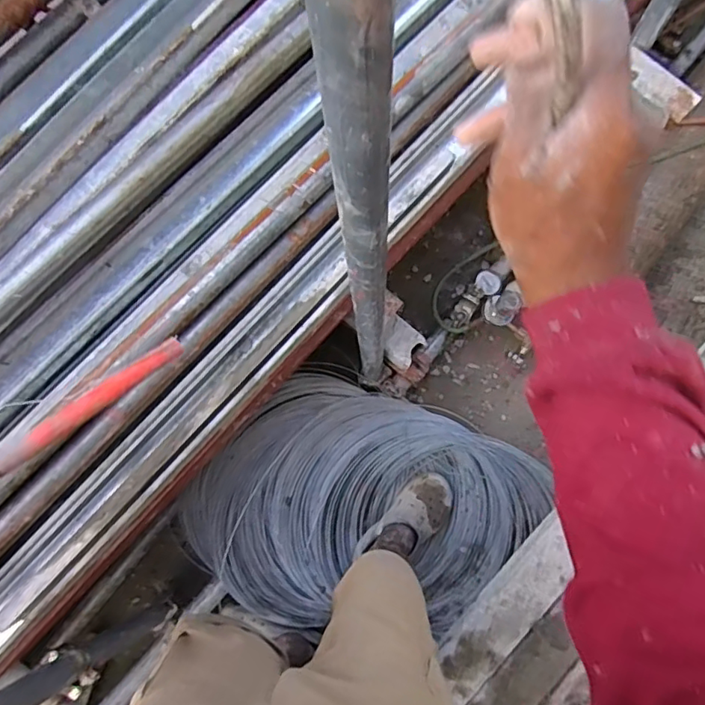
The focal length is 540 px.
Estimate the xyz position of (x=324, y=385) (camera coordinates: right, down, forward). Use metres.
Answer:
(-0.064, 0.074, 1.234)

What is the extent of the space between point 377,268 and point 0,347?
2.036 feet

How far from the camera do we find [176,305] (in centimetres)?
80.6

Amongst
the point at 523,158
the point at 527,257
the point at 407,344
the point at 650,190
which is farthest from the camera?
the point at 650,190

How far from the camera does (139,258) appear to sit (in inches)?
34.95

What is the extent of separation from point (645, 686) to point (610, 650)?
0.020 metres

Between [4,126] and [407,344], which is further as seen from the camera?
[407,344]

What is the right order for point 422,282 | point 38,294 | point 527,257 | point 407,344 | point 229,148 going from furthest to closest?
1. point 422,282
2. point 407,344
3. point 229,148
4. point 38,294
5. point 527,257

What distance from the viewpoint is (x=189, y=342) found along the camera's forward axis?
0.846 metres

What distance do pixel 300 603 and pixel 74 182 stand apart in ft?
3.167

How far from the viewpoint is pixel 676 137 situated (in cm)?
129.1

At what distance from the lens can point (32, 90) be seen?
0.890 m

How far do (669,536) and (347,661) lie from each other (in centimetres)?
51.1

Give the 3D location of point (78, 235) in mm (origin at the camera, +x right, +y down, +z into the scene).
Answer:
(-399, -172, 787)

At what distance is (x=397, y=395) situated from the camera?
1305 millimetres

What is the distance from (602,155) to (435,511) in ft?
3.889

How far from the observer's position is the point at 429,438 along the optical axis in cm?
132.0

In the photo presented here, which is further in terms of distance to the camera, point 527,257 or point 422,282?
point 422,282

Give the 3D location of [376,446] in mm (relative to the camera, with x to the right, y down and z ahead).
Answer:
(57, 221, 1278)

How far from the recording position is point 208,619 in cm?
85.8

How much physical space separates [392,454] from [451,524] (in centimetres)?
23.1

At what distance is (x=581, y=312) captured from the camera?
0.867 ft

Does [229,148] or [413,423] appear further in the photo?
[413,423]
